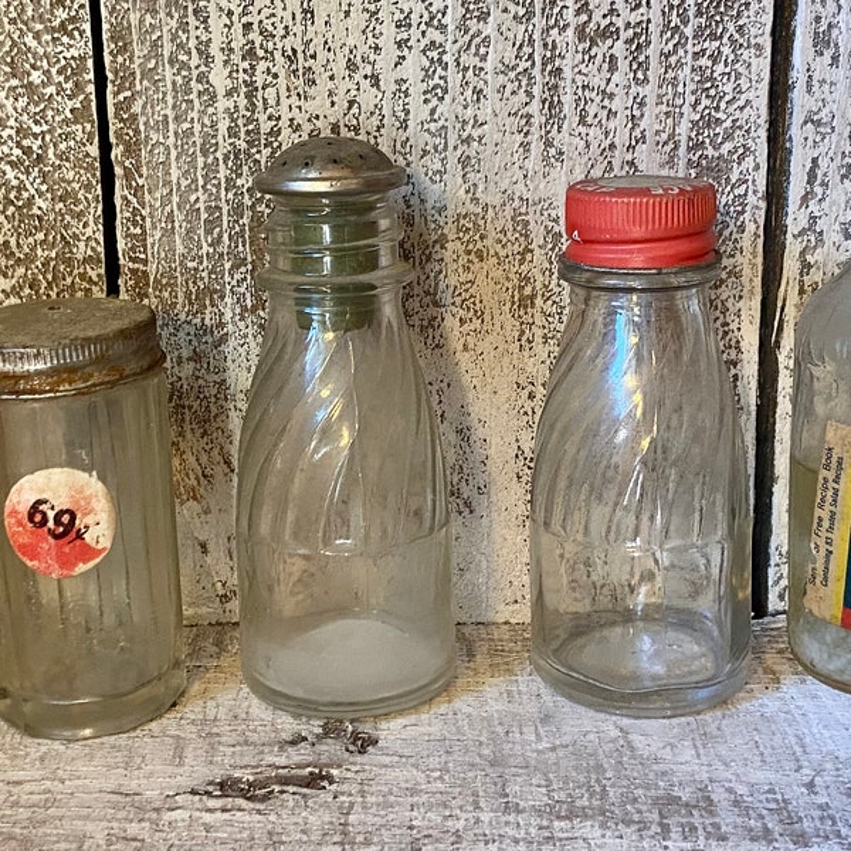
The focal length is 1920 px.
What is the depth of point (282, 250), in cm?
46.4
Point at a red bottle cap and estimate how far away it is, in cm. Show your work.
Location: (640, 221)
Opposite edges: (565, 223), (714, 220)
Apparent span = sqrt((714 - 565)^2 + (223 - 220)^2) = 149 px
Physical span: about 3.4 cm
Depth = focal length * physical span / apparent span = 1920 * 3.4 / 149 = 43.8 cm
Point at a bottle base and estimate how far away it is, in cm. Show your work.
Location: (348, 667)
Opposite edges: (243, 670), (453, 664)
Apparent span = sqrt((453 - 243)^2 + (670 - 664)^2) = 210 px
Physical span: about 5.3 cm
Depth = focal length * physical span / apparent span = 1920 * 5.3 / 210 = 48.5 cm
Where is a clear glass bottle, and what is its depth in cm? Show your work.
Location: (339, 457)
Opposite edges: (331, 138), (348, 712)
Apparent span = sqrt((348 - 331)^2 + (712 - 138)^2) = 574 px
Physical span: about 14.5 cm
Depth = focal length * physical span / apparent span = 1920 * 14.5 / 574 = 48.5 cm
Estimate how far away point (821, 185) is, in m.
0.488
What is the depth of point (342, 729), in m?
0.470
